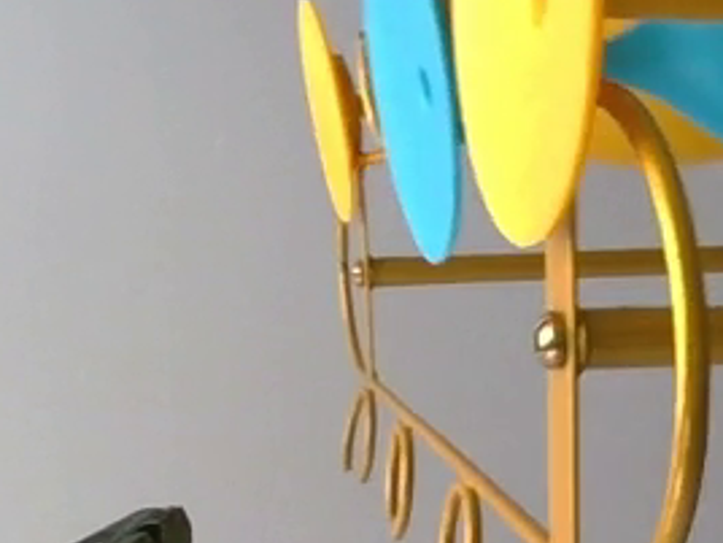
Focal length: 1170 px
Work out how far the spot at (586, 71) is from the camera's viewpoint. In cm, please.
Close to 15.0 cm.

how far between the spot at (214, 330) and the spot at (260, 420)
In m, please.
~0.058 m

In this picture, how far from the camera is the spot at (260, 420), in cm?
66.5 cm or so.

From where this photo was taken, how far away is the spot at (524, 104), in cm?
Maybe 17.4 cm.

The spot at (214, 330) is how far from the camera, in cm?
It's roughly 68.3 cm from the lens.

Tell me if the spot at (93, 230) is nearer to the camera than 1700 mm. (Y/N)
Y

